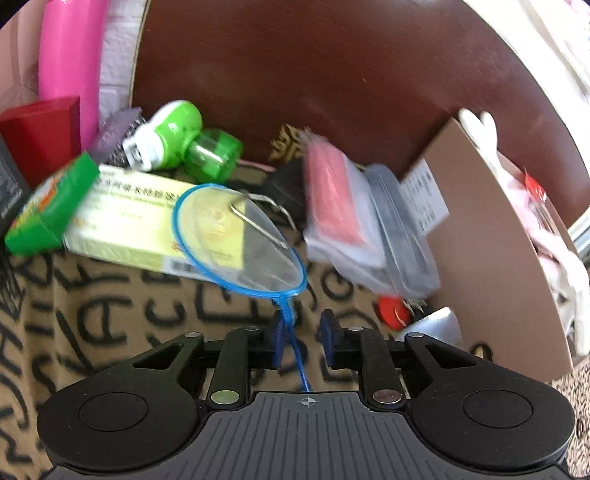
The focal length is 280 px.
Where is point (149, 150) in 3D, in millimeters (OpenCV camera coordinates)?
(-113, -73, 167)

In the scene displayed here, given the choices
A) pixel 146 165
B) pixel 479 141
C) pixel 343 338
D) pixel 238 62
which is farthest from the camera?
pixel 479 141

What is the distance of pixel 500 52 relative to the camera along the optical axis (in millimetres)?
176

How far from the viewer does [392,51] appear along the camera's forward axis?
192 millimetres

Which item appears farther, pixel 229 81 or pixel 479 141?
pixel 479 141

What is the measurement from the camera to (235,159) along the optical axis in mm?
222

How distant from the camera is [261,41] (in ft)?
0.590

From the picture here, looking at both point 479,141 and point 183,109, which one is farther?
point 479,141

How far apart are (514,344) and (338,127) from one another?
0.821 feet

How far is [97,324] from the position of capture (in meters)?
0.121

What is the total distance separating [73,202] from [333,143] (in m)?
0.243

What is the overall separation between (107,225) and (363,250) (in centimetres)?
18.2

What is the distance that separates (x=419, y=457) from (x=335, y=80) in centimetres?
26.4

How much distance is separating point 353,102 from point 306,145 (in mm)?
75

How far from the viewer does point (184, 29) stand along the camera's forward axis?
0.157 m

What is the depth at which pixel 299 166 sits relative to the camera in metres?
0.250

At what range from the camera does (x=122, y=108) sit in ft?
0.666

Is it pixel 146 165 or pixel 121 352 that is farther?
pixel 146 165

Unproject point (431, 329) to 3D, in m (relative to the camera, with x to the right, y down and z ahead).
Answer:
(0.096, 0.060, 0.191)

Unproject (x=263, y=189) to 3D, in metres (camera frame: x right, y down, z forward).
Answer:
(-0.035, -0.050, 0.218)

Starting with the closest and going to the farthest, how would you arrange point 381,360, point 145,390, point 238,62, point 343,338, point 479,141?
point 145,390, point 381,360, point 343,338, point 238,62, point 479,141

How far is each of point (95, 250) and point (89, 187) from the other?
40mm

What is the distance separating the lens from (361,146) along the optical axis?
280 mm
